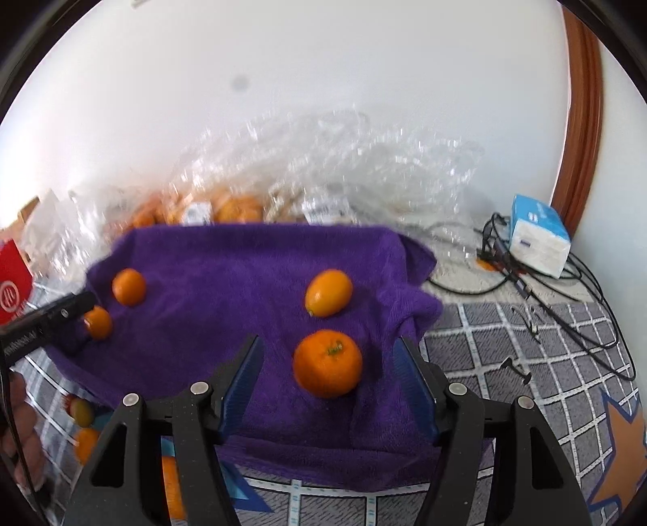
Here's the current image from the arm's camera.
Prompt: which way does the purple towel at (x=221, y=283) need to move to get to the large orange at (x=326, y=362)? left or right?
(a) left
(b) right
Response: (b) right

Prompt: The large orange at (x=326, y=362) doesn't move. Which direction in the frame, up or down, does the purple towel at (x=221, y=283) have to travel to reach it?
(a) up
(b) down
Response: (b) down

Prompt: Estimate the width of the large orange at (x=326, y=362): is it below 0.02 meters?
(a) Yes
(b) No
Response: (b) No

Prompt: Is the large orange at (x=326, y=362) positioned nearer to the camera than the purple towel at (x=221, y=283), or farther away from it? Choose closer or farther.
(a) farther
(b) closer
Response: (b) closer

